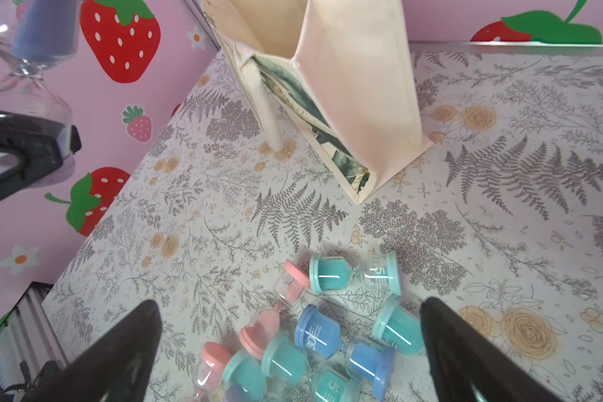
**From the wrist camera view, is the canvas bag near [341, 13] on the gripper's left side? Yes or no?**
no

**In the gripper frame, how far must I translate up or down so I'm aligned with the canvas bag? (in cm)**
9.4 cm up

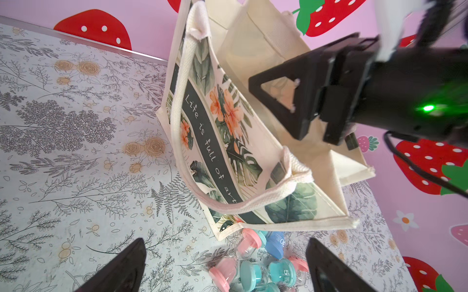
**From the wrist camera view, is the bag handle on the gripper's left side? Yes or no?**
yes

**In the gripper frame, how far must I translate up or down so I'm aligned with the bag handle? (in cm)**
11.4 cm up

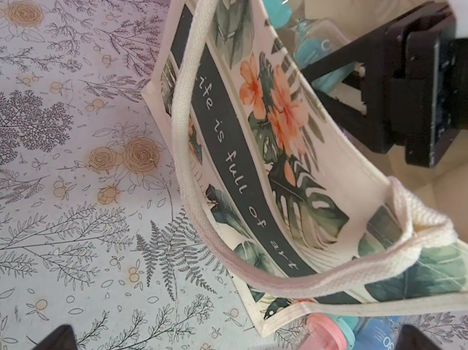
**From the wrist camera view, is the canvas bag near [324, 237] on the gripper's left side? Yes or no?**
no

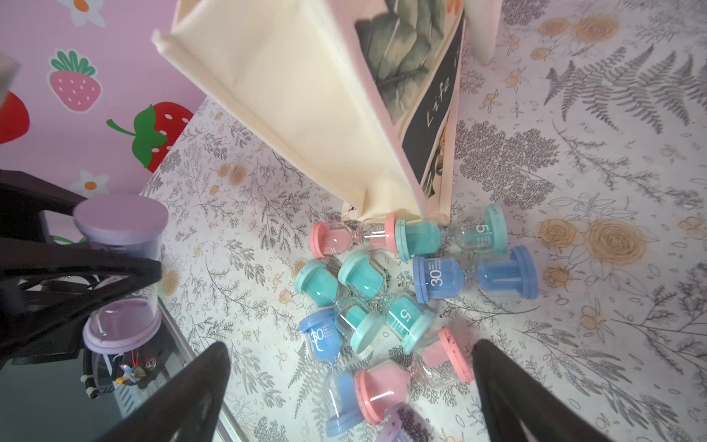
**From the wrist camera view, is the canvas bag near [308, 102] on the gripper's left side? Yes or no?**
yes

